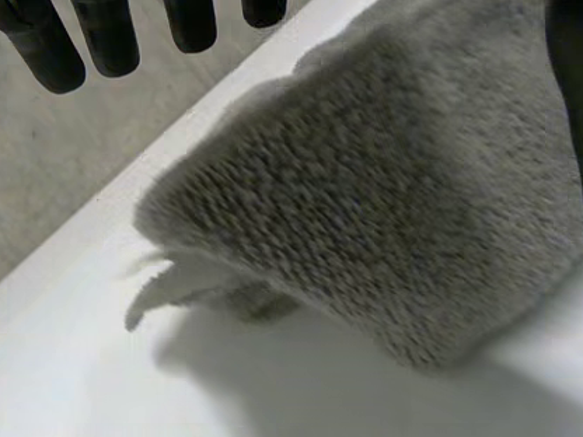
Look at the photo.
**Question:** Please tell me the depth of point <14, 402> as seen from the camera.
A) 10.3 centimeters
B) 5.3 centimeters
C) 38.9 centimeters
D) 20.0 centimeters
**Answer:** C

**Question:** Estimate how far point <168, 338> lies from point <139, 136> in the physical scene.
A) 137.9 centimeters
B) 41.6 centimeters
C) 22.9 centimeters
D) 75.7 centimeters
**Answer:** B

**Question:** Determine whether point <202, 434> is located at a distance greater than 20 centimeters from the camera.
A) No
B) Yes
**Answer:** B

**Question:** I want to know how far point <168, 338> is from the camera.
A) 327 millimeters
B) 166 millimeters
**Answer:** A

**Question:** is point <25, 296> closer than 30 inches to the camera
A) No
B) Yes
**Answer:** B

